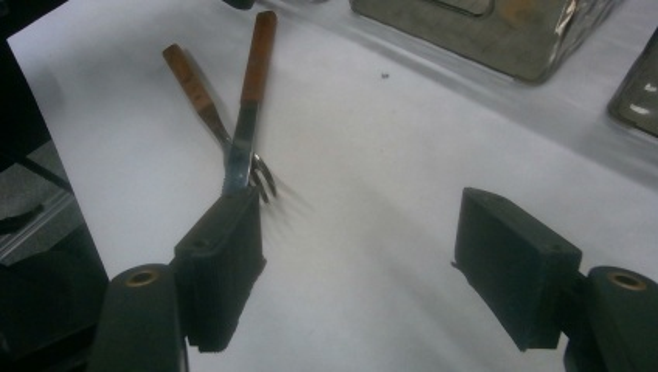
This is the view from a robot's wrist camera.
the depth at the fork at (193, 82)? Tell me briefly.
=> 24.5 cm from the camera.
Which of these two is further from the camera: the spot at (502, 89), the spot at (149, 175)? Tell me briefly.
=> The spot at (149, 175).
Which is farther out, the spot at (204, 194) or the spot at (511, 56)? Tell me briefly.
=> The spot at (204, 194) is more distant.
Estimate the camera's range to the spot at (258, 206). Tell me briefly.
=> The spot at (258, 206) sits about 9.6 cm away.
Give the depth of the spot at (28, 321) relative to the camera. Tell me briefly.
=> 20.8 cm from the camera.
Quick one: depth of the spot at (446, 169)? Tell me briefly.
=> 17.3 cm, roughly.
